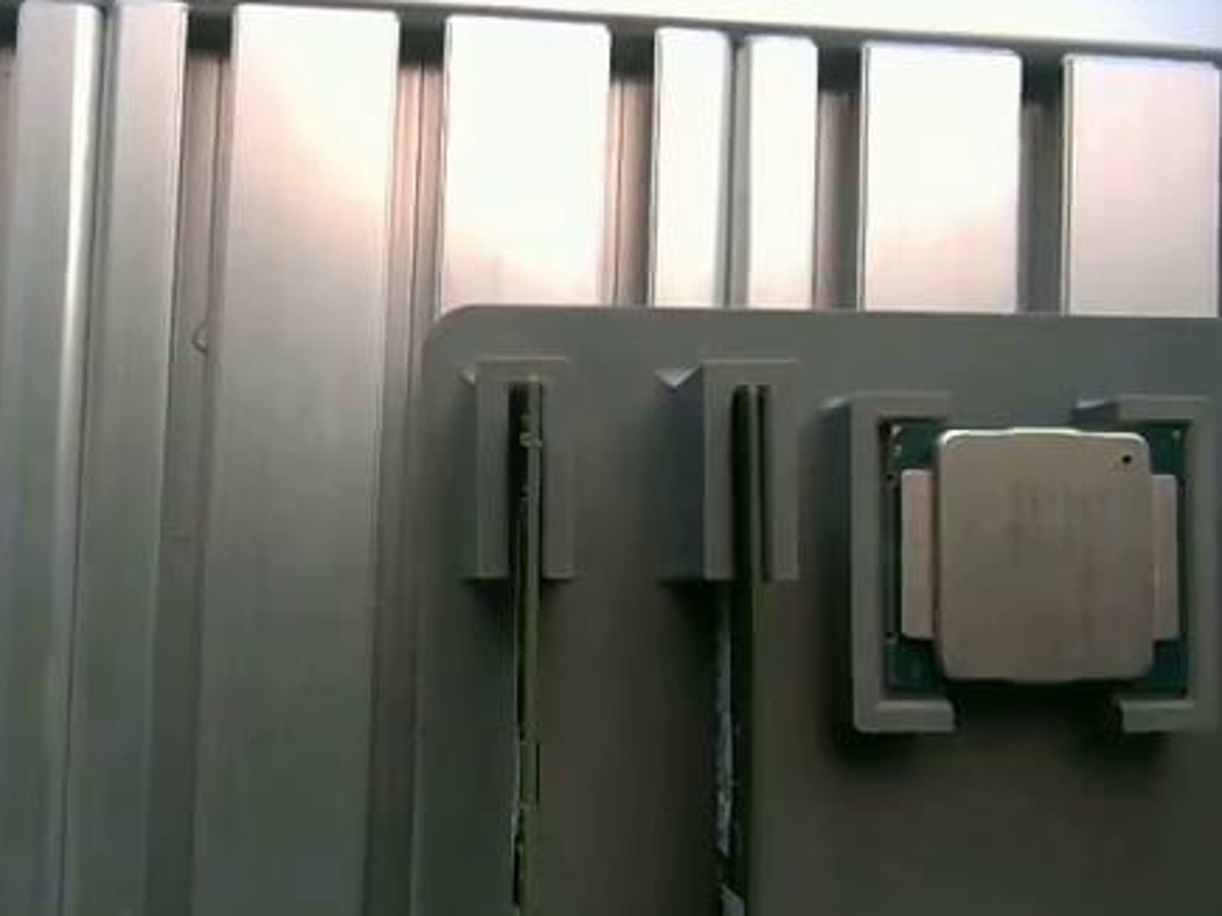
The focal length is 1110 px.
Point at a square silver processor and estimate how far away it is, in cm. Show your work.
Pixel: (1046, 512)
Edges: (1045, 431), (1045, 681)
Span in the image = 681 - 431 = 250 px
Real span ≈ 4.2 cm
Depth = focal length · real span / span in the image = 1110 · 4.2 / 250 = 18.6 cm
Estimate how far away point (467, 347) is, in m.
0.200
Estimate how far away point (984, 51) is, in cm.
21.3
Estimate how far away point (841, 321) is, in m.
0.201
